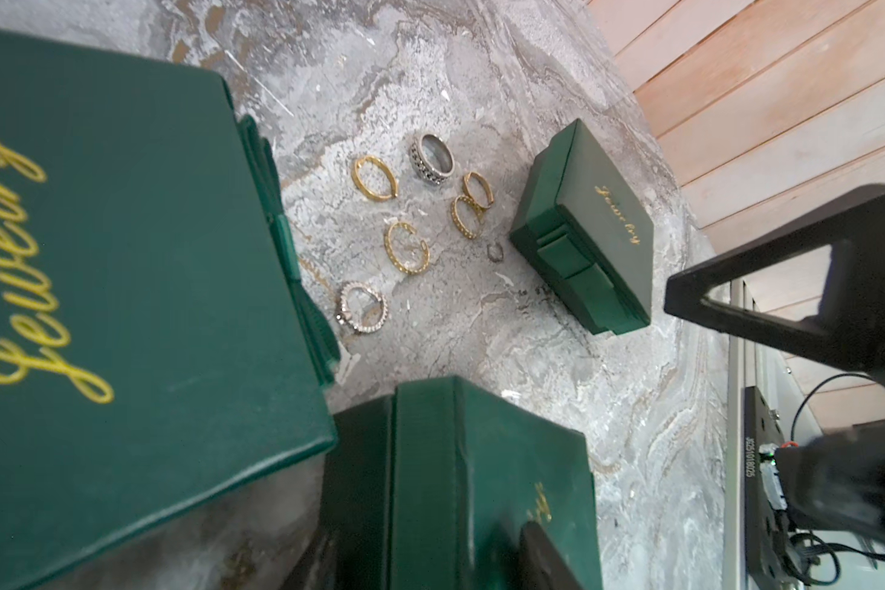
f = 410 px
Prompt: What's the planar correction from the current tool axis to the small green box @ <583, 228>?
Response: Right: 7.1 cm, then up: 3.6 cm.

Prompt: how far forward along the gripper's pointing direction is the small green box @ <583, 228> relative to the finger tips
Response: 12.2 cm.

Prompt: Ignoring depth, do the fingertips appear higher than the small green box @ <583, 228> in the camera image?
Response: No.

